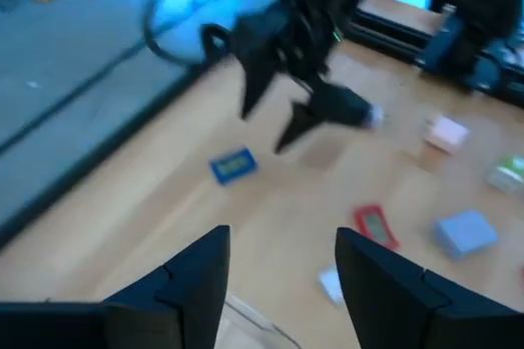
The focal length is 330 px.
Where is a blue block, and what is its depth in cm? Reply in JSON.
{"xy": [465, 234], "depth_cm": 39.6}
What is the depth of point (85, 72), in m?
1.919
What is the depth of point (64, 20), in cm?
220.2
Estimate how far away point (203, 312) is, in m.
0.075
